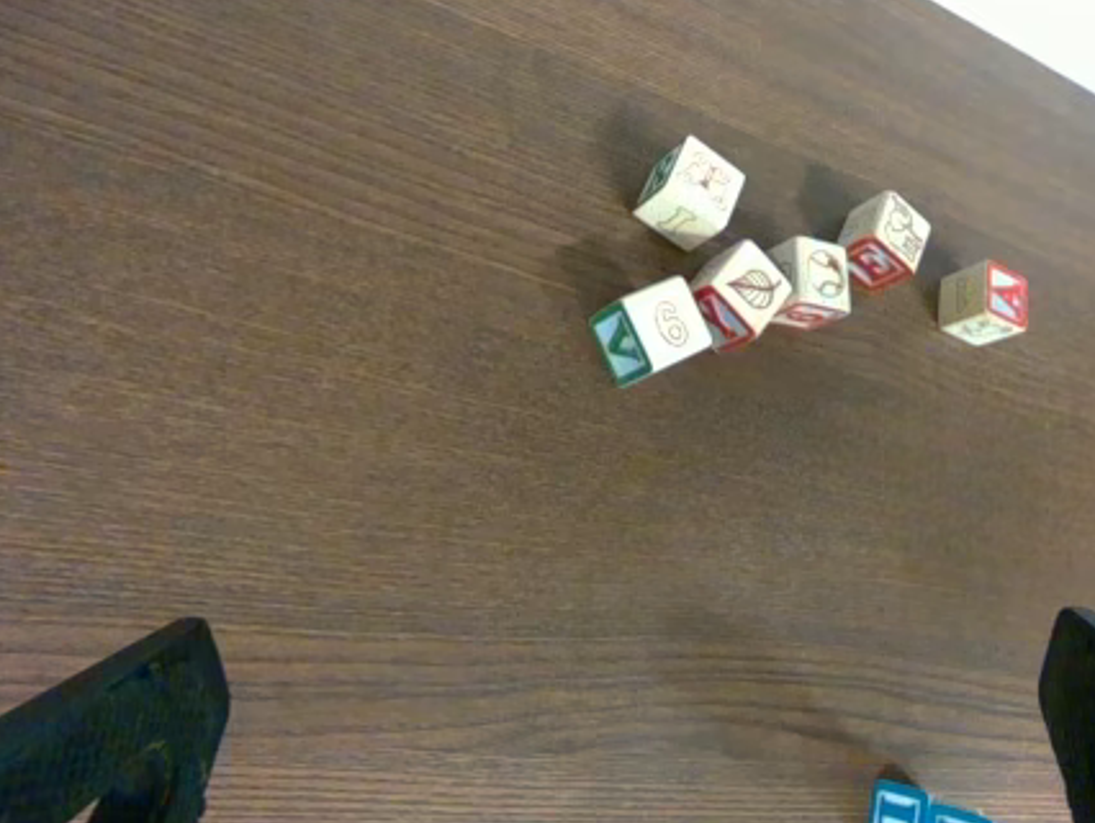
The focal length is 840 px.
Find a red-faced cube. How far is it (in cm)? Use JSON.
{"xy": [885, 230], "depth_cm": 38.6}
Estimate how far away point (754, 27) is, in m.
0.42
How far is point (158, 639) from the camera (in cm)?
8.4
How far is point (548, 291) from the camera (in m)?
0.33
